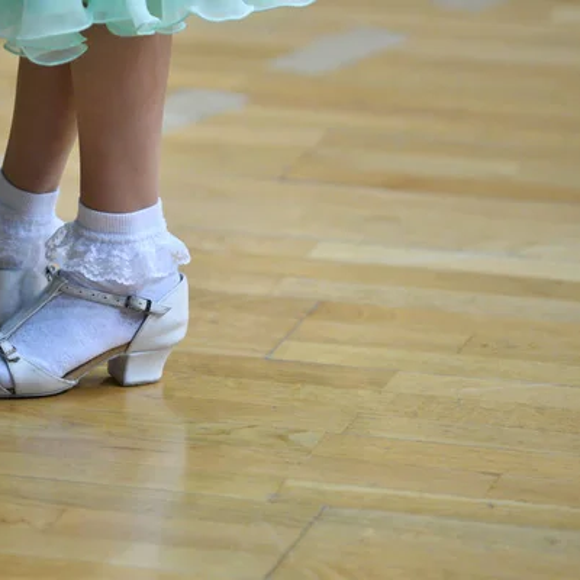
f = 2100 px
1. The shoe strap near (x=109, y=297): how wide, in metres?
Approx. 0.01 metres
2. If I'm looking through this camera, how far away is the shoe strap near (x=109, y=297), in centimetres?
Approx. 159 centimetres
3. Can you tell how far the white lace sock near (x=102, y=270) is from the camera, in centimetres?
Approx. 158 centimetres
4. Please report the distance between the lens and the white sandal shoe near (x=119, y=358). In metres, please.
Approx. 1.62 metres
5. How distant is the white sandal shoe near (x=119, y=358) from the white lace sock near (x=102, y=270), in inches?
Approx. 3 inches
